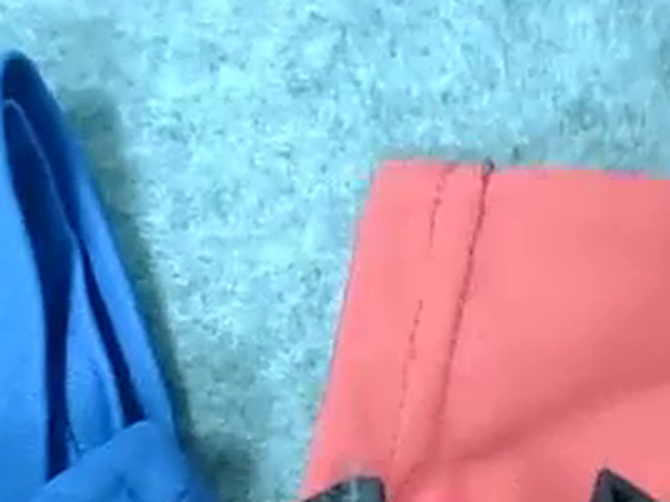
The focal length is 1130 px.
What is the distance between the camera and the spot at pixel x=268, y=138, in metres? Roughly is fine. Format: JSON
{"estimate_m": 0.18}
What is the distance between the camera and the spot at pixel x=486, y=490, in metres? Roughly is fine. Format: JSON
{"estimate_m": 0.17}
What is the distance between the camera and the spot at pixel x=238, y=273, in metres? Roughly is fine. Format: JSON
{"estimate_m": 0.19}
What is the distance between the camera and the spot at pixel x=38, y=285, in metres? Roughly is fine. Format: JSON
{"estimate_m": 0.18}
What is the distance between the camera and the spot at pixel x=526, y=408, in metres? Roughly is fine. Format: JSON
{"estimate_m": 0.17}
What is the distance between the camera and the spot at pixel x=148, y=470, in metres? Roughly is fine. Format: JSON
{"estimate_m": 0.17}
